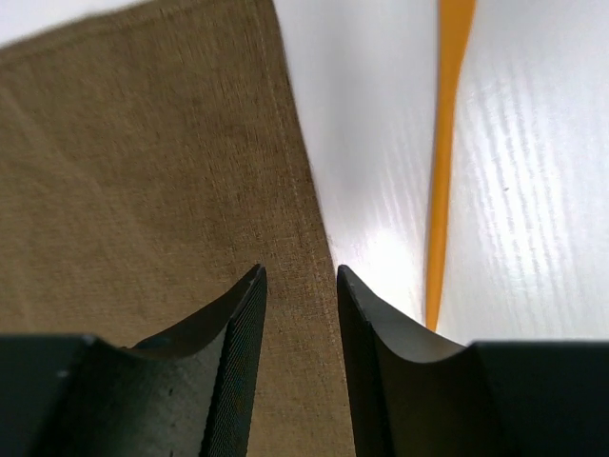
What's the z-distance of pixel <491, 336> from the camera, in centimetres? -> 18.9 centimetres
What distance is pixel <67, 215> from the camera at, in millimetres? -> 226 millimetres
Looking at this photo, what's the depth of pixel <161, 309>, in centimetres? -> 23.5 centimetres
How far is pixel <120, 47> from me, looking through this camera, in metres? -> 0.181 metres
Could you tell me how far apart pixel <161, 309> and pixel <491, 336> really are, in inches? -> 7.6 inches
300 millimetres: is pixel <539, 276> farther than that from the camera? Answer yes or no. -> no
